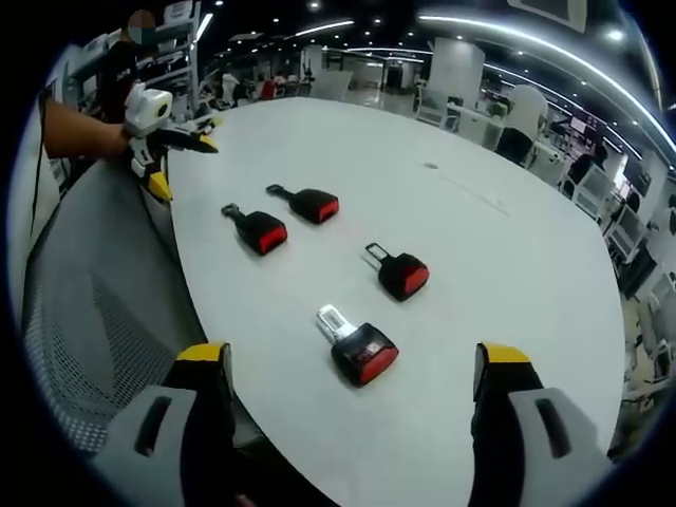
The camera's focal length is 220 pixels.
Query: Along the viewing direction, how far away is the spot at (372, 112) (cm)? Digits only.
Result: 117.9
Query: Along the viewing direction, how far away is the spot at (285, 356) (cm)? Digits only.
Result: 21.0
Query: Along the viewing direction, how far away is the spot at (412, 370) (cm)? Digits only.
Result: 20.6
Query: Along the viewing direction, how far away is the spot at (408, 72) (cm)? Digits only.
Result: 347.6
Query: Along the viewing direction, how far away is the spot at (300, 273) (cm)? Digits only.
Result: 29.4
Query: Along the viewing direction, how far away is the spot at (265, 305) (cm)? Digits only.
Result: 25.2
